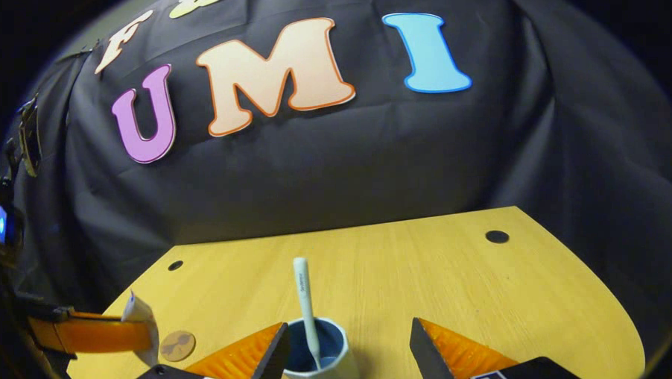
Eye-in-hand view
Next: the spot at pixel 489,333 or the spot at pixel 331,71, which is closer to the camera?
The spot at pixel 489,333.

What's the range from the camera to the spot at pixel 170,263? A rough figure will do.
Approx. 57 centimetres.

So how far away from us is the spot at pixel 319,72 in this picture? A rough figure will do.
Approx. 49 centimetres.

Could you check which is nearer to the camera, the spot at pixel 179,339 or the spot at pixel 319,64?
The spot at pixel 179,339.

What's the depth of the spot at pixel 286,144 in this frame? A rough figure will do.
Approx. 55 centimetres.

